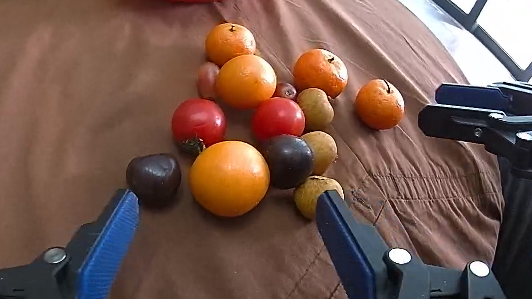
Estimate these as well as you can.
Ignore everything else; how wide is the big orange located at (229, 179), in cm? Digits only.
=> 4.0
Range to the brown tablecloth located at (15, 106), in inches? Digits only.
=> 7.1
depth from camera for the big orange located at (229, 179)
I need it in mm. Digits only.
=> 138
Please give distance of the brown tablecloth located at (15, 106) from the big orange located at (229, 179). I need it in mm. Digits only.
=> 165
